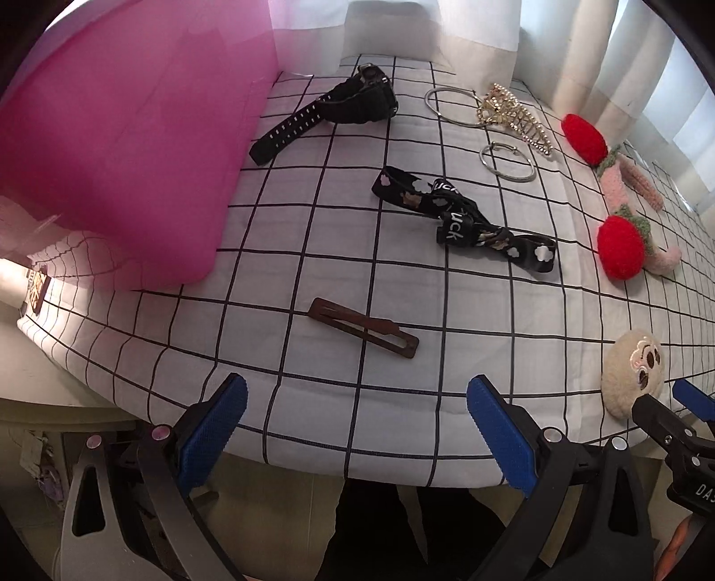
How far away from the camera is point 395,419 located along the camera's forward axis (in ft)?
0.465

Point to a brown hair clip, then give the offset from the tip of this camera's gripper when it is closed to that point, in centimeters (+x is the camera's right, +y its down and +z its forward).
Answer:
[363, 328], offset (0.4, -1.7, 2.8)

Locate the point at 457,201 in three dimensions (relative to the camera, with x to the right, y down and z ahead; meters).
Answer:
(0.064, -0.062, 0.160)

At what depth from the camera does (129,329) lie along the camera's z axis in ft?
0.556

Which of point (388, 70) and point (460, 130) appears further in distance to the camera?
point (388, 70)

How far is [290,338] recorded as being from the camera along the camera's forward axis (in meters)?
0.162

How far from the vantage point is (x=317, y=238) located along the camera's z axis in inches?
7.10

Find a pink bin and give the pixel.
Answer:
[125, 147]

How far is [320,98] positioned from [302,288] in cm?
17.7

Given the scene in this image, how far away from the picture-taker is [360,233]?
0.180 m

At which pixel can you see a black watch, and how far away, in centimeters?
[331, 110], 18.9 centimeters

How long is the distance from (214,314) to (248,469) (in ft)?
2.493

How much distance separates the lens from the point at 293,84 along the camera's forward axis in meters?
0.241

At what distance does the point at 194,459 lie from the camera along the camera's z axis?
60mm

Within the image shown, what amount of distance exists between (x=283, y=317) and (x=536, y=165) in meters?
0.252

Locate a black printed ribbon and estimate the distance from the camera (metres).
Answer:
(464, 218), 0.155 metres

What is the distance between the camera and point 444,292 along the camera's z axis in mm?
166

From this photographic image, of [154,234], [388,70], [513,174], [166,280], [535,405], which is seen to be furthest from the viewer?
[388,70]

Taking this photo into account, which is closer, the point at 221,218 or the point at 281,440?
the point at 281,440

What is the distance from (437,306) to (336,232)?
0.082 m

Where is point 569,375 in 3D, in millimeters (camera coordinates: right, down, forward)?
(147, 54, 143)
